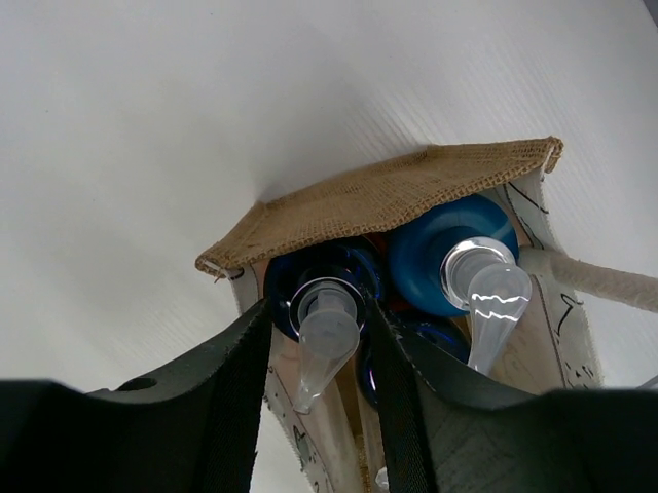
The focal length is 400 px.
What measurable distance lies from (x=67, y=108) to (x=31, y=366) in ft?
0.678

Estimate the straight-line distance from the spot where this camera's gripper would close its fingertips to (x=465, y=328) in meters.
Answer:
0.077

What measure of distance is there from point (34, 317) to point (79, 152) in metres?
0.137

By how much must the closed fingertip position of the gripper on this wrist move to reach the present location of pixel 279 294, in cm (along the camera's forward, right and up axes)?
(2.1, -1.7, 0.2)

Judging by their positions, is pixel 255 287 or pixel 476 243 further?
pixel 255 287

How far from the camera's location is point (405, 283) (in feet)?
0.549

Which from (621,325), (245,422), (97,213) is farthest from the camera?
(621,325)

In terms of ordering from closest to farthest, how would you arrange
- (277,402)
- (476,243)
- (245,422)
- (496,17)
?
(245,422) < (476,243) < (277,402) < (496,17)

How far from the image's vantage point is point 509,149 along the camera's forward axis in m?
0.164

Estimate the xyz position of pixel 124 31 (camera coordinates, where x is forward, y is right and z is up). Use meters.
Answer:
(0.265, -0.136, 0.146)

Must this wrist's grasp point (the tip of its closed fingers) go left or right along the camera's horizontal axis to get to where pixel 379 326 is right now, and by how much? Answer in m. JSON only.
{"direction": "right", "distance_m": 0.019}

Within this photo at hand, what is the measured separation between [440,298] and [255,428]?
0.091 metres

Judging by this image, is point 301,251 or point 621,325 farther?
point 621,325

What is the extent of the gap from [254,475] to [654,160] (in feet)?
1.340

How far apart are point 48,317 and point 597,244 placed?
43.2cm

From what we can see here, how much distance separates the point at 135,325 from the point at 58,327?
6.1cm

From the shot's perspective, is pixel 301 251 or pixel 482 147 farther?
pixel 482 147

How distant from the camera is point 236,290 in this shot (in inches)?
5.77

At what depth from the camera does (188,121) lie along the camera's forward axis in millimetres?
279

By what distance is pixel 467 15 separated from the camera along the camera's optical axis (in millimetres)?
268

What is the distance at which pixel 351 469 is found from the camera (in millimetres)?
246

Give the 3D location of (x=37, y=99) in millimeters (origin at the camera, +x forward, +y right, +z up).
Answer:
(275, -201, 104)

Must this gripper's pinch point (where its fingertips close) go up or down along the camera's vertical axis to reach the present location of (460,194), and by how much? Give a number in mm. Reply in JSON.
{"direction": "up", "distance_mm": 40}

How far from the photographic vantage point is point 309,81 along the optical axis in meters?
0.275

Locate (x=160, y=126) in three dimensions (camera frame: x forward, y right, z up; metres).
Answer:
(0.280, -0.117, 0.086)

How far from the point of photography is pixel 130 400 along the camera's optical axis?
2.42 inches

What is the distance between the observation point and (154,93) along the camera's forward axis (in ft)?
0.902
